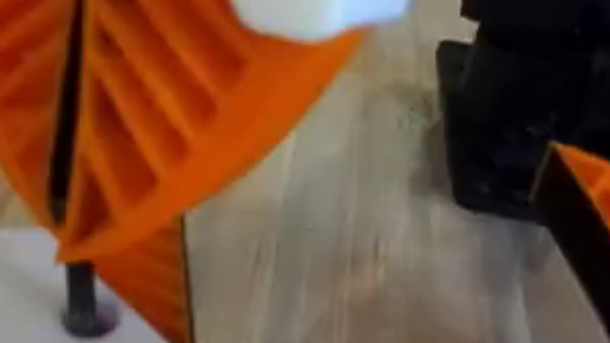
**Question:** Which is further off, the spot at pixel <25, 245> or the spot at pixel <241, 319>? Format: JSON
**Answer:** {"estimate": "spot at pixel <241, 319>"}

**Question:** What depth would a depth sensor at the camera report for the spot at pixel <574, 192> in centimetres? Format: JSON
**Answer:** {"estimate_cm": 16}

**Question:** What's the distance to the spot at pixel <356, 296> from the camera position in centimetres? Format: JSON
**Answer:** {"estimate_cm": 39}

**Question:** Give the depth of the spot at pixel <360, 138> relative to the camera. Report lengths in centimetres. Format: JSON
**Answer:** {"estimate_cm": 50}

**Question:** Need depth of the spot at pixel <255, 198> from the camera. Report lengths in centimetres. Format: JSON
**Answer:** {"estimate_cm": 43}

